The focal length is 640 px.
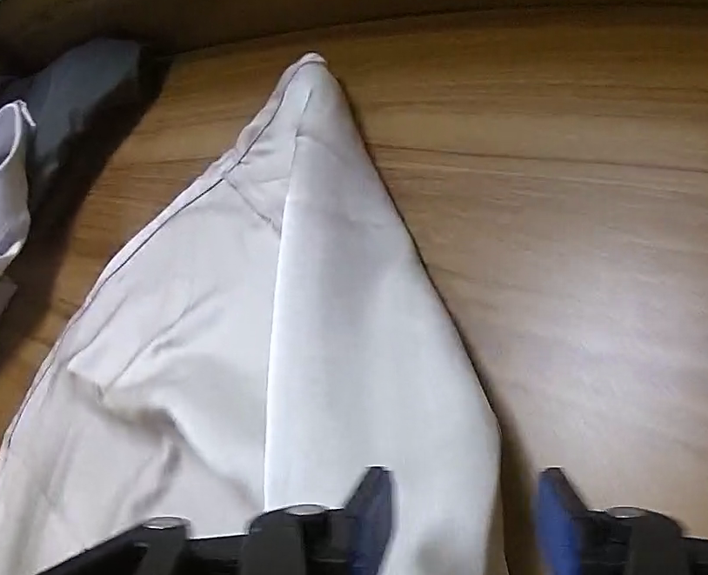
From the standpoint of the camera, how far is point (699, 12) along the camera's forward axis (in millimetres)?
254

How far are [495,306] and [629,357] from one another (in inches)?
2.31

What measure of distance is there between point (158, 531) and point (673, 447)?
0.161 metres

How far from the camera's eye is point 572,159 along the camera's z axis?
255 millimetres

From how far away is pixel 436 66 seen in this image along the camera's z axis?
332mm

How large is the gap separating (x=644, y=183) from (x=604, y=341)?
0.067 metres

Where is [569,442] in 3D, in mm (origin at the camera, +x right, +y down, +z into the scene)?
(71, 52, 205)

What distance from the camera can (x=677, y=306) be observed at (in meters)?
0.201

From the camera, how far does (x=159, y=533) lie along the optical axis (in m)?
0.087

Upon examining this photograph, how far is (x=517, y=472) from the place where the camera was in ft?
0.693

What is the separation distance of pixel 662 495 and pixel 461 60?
0.237 metres

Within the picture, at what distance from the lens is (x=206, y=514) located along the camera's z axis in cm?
28.2

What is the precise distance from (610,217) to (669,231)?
2.4 centimetres

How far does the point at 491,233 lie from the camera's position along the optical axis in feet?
0.862

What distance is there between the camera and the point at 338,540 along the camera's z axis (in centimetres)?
9.3

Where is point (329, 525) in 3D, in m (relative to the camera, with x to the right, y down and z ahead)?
(-0.005, 0.036, 0.096)

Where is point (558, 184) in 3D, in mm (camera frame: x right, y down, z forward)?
(82, -42, 253)

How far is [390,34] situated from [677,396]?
0.892ft
